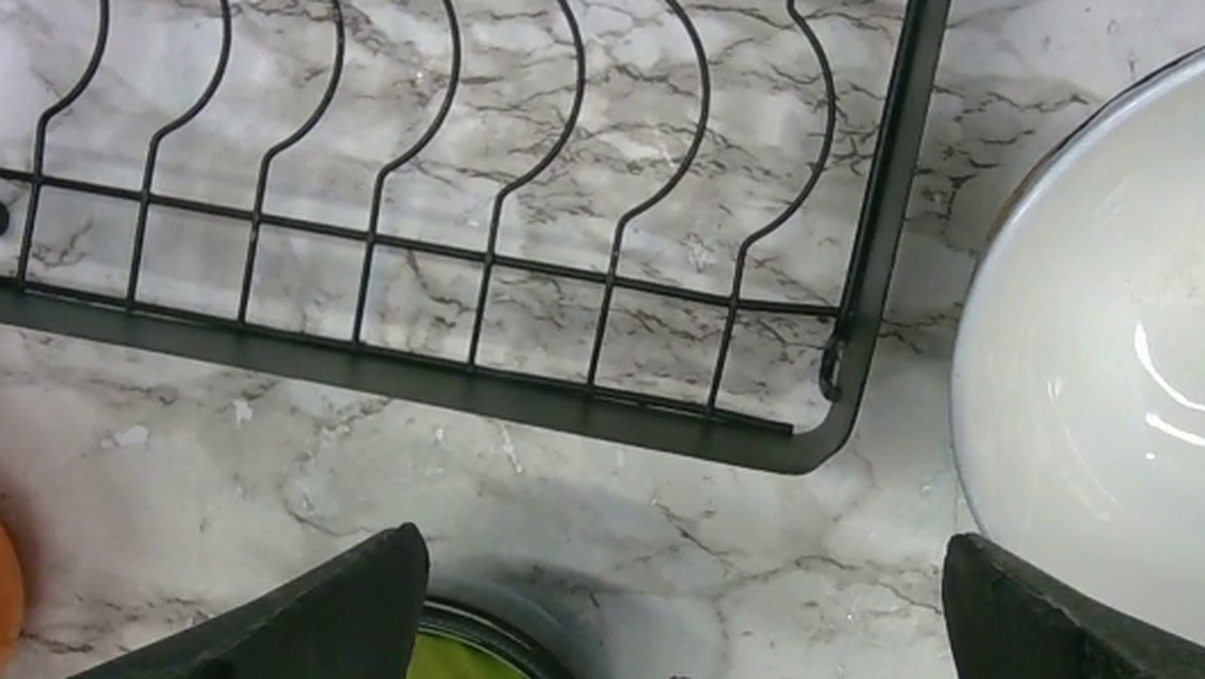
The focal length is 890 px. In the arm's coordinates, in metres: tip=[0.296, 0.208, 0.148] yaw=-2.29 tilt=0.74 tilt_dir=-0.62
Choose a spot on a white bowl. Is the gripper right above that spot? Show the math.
White bowl: at (1192, 366)
Going straight down, the gripper lands at: (735, 445)
Error right in the image ≈ 0.109 m
Error up in the image ≈ 0.028 m
Image right, in the arm's axes = (cos(yaw), sin(yaw)) = (cos(-2.29), sin(-2.29)) = (-0.659, -0.752)
Image up, in the arm's axes = (-sin(yaw), cos(yaw)) = (0.752, -0.659)
Move = error right * image right + error up * image up = 0.109 * (-0.659, -0.752) + 0.028 * (0.752, -0.659) = (-0.051, -0.100) m
New position = tip + move = (0.296, 0.208) + (-0.051, -0.100) = (0.245, 0.108) m
Distance to move = sqrt((-0.051)^2 + (-0.100)^2) = 0.112 m
Lined up (within 0.02 m)? 0.112 >= 0.02, so no
